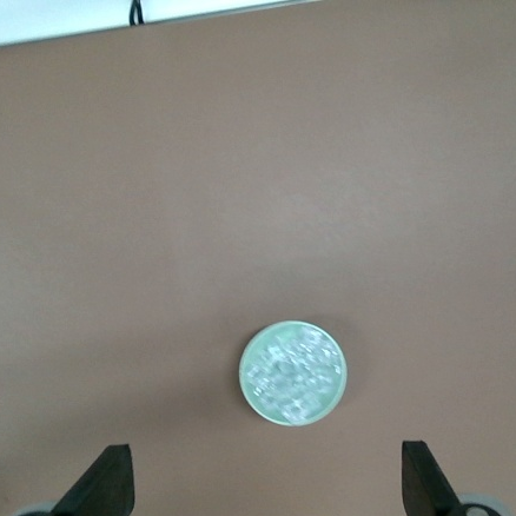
Relative to the jaws, the side-to-side position of the green bowl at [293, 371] is 0.4 inches to the right.
Counting only the direction the gripper points, the green bowl is ahead of the jaw tips by 16.3 inches.
